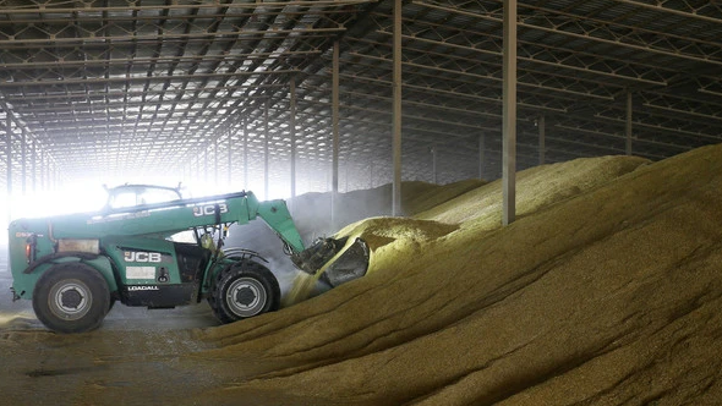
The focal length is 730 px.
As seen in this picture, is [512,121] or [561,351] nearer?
[561,351]

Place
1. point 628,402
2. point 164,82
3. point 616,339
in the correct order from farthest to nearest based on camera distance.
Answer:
point 164,82, point 616,339, point 628,402

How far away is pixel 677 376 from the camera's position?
6021 mm

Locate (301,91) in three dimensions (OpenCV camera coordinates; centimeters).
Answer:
(-289, -546, 3586)

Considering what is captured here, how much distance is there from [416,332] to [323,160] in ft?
160

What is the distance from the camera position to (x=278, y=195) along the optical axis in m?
71.3

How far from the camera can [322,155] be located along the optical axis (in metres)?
56.0

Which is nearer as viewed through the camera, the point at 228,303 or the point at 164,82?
the point at 228,303

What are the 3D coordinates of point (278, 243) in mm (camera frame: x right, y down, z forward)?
(-2837, 1411, 25361)

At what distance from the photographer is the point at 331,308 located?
12.1 meters

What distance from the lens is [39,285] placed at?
12843 millimetres

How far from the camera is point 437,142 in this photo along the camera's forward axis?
4618 cm

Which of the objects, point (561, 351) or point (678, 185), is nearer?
point (561, 351)

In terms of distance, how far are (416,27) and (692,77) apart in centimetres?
1134

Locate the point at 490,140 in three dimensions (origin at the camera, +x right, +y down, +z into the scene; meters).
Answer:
(7.97, -3.89, 44.94)

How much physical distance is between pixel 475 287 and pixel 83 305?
23.2 ft

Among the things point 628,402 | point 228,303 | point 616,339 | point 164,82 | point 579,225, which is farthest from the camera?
point 164,82

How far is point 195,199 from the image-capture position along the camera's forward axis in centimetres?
1391

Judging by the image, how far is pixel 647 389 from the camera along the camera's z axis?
6.03m

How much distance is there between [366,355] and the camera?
8.96 metres

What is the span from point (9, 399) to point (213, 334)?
431 centimetres

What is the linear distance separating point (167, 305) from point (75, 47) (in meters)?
13.9

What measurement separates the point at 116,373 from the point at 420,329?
3.94 m
